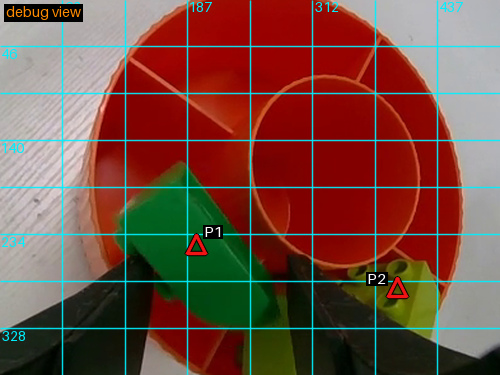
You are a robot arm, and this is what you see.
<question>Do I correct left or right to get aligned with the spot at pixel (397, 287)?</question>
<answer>right</answer>
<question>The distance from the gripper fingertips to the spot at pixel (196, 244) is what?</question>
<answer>0.021m</answer>
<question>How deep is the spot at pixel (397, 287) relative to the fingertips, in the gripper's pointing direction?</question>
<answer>0.009m</answer>
